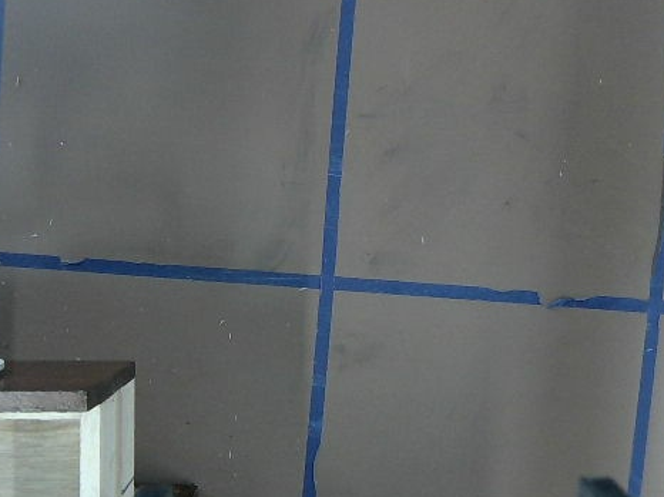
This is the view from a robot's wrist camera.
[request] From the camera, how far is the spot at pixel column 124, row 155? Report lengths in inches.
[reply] 18.2 in
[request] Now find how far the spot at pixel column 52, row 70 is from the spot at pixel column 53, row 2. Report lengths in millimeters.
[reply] 47 mm
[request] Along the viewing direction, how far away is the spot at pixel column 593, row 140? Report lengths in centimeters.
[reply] 47.2 cm
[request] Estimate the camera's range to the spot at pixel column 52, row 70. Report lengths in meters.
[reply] 0.457 m
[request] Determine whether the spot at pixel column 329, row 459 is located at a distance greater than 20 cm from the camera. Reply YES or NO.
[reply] YES
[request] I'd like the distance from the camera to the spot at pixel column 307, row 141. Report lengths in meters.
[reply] 0.466 m
